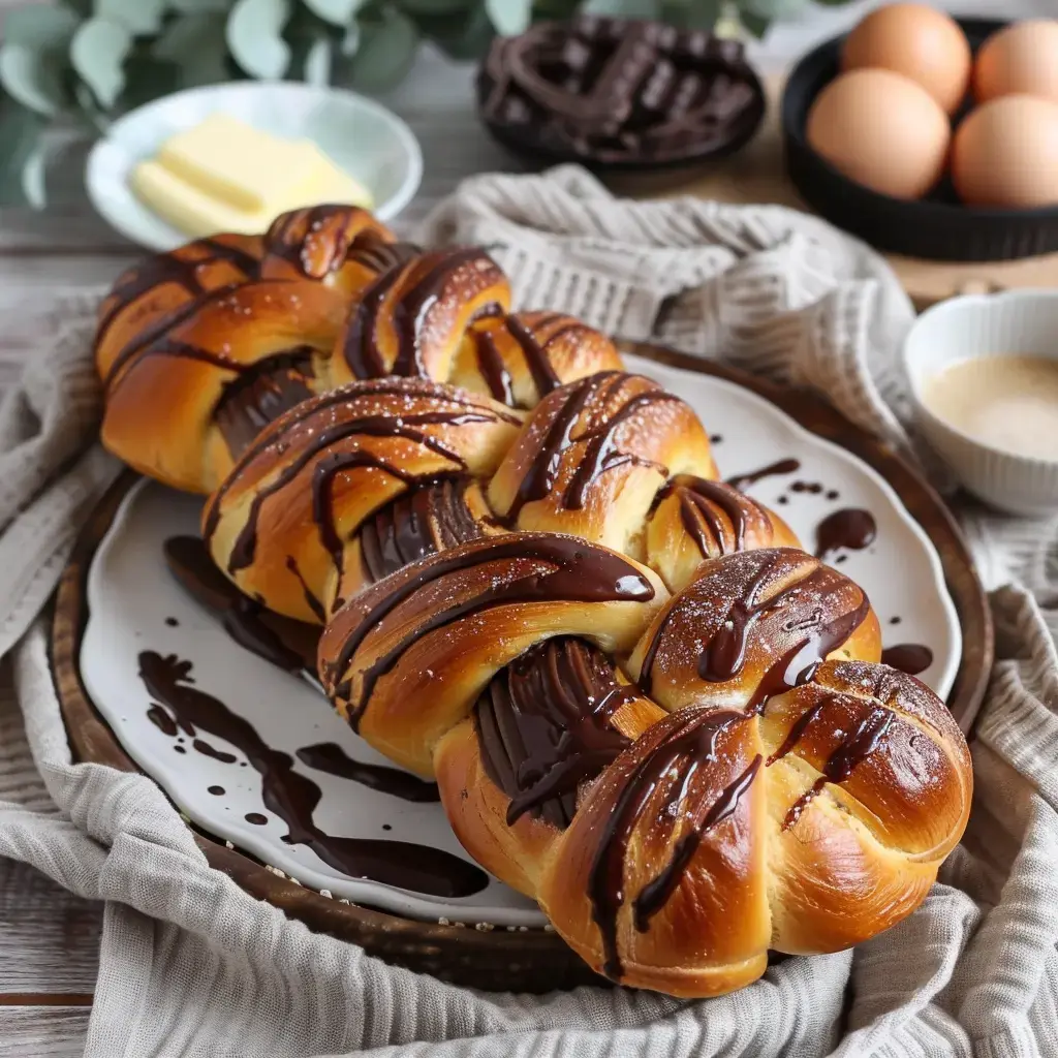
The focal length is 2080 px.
the white ceramic plate at 309,718 major axis length: 27 centimeters
length of the butter slice at 237,178: 9 centimeters
the white bowl at 272,114 long side: 14 centimeters
